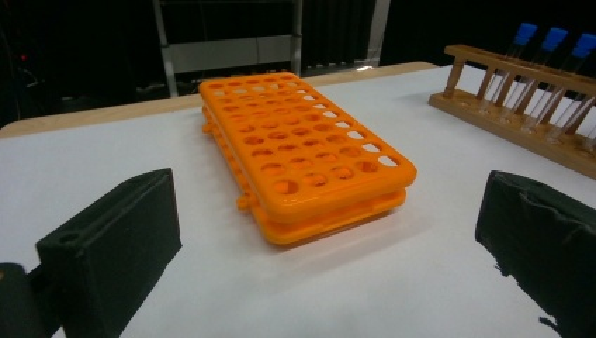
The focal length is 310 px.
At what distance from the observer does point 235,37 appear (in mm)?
2043

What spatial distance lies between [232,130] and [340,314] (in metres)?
0.17

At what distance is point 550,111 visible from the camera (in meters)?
0.39

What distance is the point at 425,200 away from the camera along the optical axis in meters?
0.28

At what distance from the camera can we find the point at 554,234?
6.5 cm

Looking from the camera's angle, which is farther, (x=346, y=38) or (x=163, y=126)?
(x=346, y=38)

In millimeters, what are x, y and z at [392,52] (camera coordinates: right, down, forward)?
(480, -590, 1541)

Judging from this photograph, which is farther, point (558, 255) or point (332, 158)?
point (332, 158)

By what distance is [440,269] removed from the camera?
0.718ft

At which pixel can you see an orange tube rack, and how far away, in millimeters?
(302, 154), 247 millimeters

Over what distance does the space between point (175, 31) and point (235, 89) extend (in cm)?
176.9

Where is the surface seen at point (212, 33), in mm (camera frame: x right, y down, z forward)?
(-544, -869, 1940)

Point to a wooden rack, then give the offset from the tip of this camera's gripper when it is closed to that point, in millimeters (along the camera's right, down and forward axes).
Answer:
[516, 117], offset (284, -77, 293)

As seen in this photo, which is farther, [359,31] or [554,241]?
[359,31]

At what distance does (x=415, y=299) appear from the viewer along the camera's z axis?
19.9cm

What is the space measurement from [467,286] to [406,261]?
0.137 feet

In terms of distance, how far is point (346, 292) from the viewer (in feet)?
0.66

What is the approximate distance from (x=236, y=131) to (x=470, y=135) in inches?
11.82

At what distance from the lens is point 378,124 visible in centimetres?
40.3
